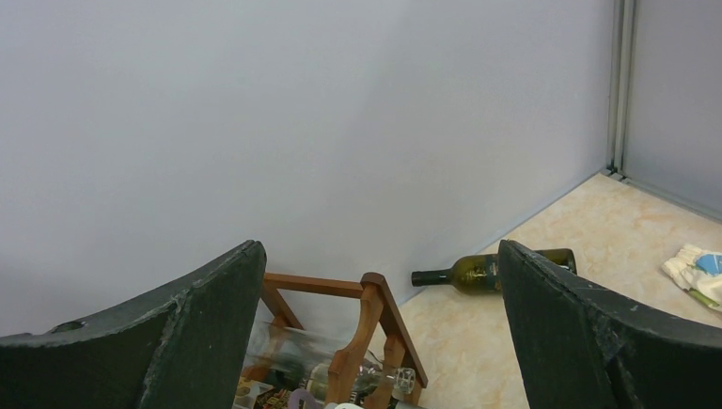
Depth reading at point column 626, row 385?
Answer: 2.8 in
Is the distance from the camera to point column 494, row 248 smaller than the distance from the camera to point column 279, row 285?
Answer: No
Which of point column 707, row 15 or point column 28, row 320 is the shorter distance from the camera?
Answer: Point column 28, row 320
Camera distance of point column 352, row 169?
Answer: 25.5 in
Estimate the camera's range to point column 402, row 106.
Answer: 25.1 in
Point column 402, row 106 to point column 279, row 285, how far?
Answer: 13.1 in
